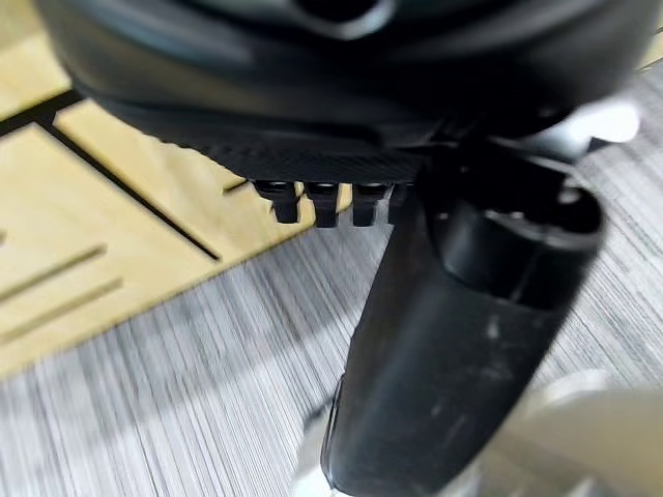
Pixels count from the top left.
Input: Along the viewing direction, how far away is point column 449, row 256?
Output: 5.2 centimetres.
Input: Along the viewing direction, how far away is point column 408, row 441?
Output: 7.3 centimetres.
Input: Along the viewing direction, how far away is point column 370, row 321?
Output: 7.2 centimetres.
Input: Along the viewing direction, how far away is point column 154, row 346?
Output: 62.4 centimetres.
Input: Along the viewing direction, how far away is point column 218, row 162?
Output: 7.6 centimetres.
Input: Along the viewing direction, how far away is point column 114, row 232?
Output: 37.6 centimetres.
